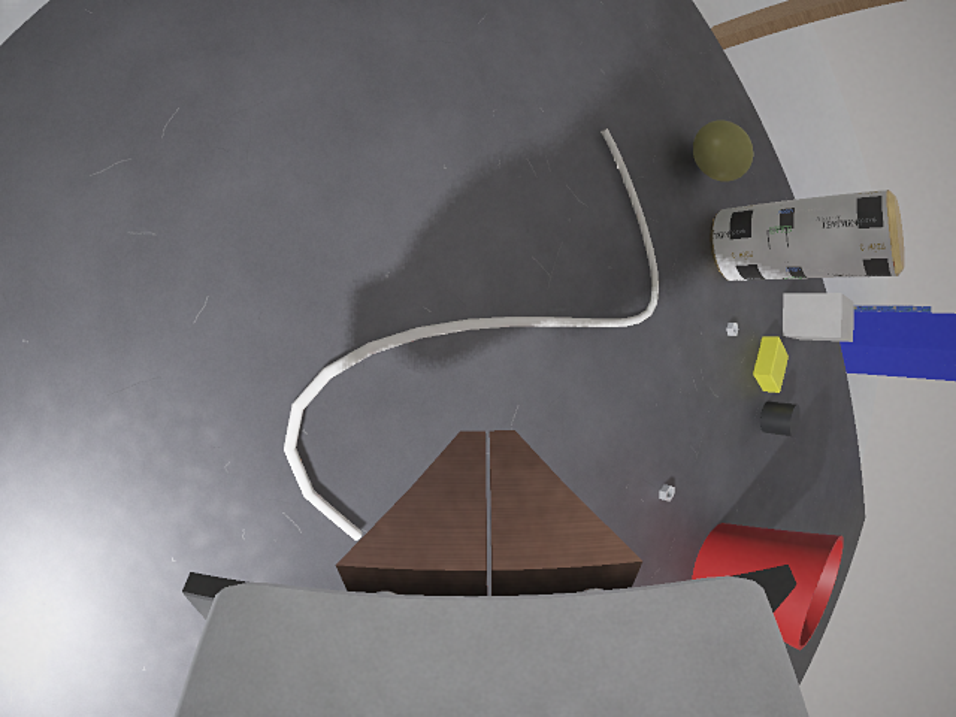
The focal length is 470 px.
**Question:** Please find the distance between the cup at 773,550 and the gripper's fingertips.
**Answer:** Approximately 275 millimetres

**Question:** Please find the distance between the nut at 666,492 and the gripper's fingertips.
**Answer:** Approximately 194 millimetres

**Question:** Please find the distance between the nut at 732,329 and the gripper's fingertips.
**Answer:** Approximately 262 millimetres

**Question:** Please find the distance between the ball at 723,151 and the gripper's fingertips.
**Answer:** Approximately 251 millimetres

**Question:** Please find the distance between the cap at 780,418 and the gripper's fingertips.
**Answer:** Approximately 338 millimetres

**Question:** Please find the distance between pixel 190,38 and the gripper's fingertips.
**Answer:** Approximately 171 millimetres

